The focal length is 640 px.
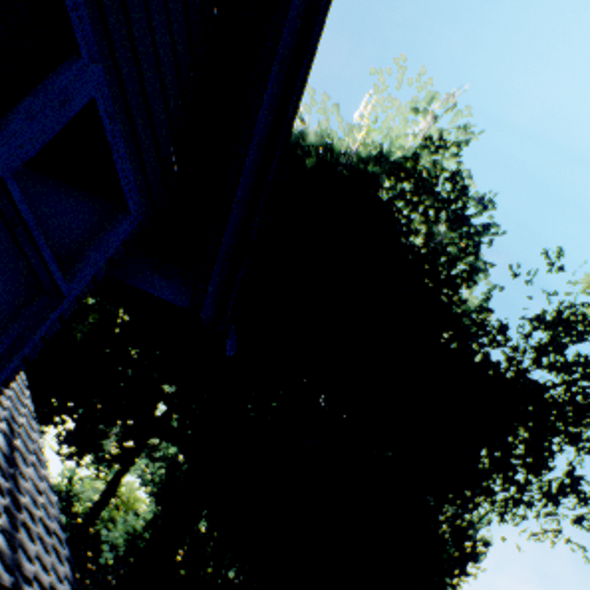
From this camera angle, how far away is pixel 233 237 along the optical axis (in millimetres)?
3983

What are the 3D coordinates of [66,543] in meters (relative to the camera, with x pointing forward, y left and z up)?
(4.63, 1.74, -1.91)

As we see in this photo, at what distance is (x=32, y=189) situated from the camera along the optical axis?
164 inches

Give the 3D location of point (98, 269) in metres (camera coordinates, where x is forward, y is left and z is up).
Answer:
(3.71, 1.12, 0.12)

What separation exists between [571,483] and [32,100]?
25260 mm

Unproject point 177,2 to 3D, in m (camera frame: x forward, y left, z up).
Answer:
(3.60, 0.61, 1.48)

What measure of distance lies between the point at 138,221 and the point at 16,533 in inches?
78.0

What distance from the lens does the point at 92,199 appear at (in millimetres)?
4103

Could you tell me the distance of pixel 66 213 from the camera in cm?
403

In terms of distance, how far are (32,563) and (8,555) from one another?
0.40m

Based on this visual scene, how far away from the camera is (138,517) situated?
143 ft

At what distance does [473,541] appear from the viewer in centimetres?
3719

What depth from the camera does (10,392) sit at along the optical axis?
4850mm

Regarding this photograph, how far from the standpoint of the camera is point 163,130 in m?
3.87

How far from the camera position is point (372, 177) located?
26504 millimetres
